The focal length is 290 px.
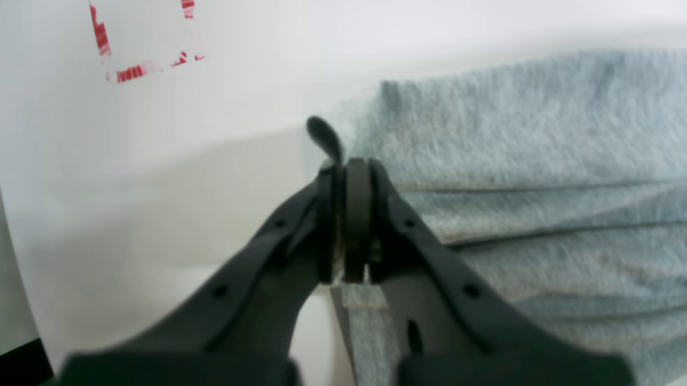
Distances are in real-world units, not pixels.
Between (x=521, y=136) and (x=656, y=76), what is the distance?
7.5cm

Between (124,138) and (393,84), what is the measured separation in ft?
0.698

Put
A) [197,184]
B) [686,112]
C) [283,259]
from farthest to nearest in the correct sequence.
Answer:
[197,184] > [686,112] > [283,259]

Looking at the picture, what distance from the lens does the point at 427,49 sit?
0.627 ft

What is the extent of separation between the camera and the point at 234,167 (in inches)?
8.56

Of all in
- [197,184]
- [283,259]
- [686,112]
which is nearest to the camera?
[283,259]

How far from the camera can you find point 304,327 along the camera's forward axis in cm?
21.7

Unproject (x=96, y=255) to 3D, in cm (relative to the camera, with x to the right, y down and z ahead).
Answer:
(-21.1, 4.9, 24.1)

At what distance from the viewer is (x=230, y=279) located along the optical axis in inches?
2.57

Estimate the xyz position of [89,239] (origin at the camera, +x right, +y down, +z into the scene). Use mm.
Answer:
(-216, 36, 240)

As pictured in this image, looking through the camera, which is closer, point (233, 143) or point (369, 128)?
point (369, 128)

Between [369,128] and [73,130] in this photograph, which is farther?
[73,130]

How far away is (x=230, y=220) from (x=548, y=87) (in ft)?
0.740

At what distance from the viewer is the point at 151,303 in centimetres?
23.6

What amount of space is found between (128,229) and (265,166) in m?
0.129

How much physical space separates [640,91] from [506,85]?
0.069 meters

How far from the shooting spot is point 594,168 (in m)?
0.160

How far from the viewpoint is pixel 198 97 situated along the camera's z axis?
21.7cm

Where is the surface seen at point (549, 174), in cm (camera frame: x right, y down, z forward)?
(11.2, -1.2, 16.2)

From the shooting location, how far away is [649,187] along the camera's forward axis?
157 millimetres

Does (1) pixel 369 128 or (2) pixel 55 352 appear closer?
(1) pixel 369 128

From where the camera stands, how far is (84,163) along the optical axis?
23.6 cm

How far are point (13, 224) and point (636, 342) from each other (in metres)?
0.473
